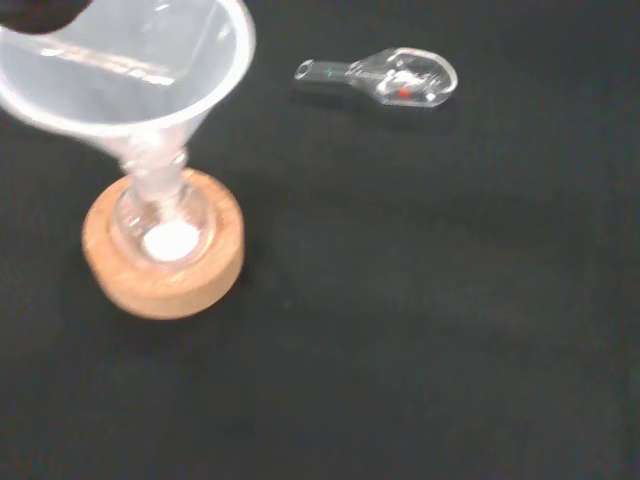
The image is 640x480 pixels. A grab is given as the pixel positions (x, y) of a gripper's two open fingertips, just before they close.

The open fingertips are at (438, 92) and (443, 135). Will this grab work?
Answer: No

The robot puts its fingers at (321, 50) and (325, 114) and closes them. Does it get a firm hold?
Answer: No

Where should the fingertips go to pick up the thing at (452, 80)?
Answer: [[372, 51], [382, 114]]

